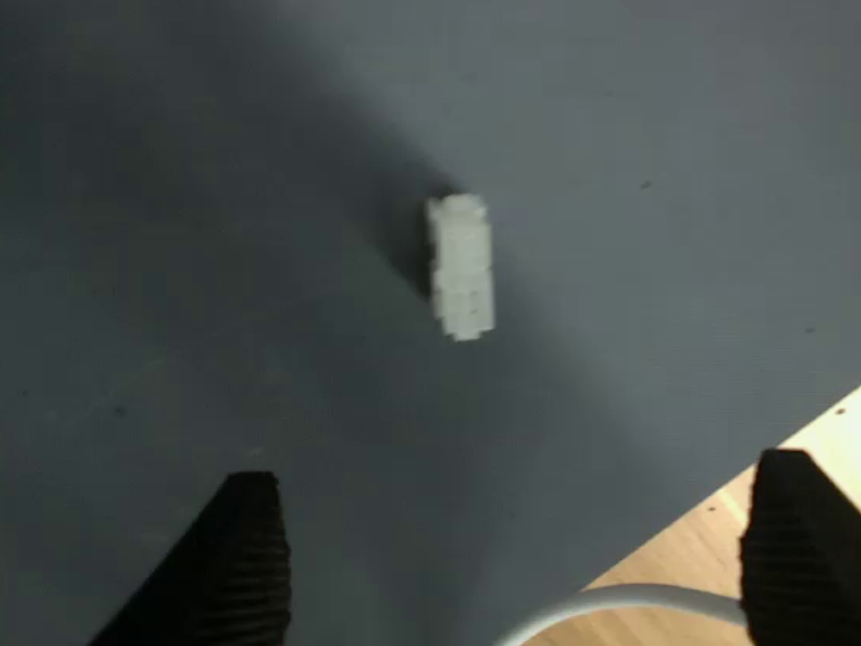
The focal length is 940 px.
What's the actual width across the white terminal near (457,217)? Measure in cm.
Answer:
1.3 centimetres.
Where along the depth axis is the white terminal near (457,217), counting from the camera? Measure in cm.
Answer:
20.2 centimetres.
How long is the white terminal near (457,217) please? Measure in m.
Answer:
0.032 metres.
